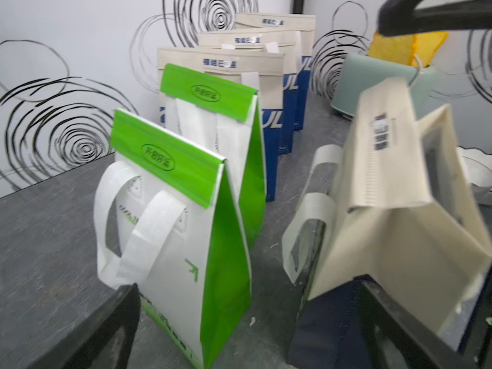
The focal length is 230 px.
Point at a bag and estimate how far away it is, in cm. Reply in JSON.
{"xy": [185, 257], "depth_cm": 18.6}
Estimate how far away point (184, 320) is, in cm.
22.4
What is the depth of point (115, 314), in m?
0.078
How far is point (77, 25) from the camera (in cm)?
49.9
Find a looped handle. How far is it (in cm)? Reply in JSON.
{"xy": [127, 269], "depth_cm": 19.3}
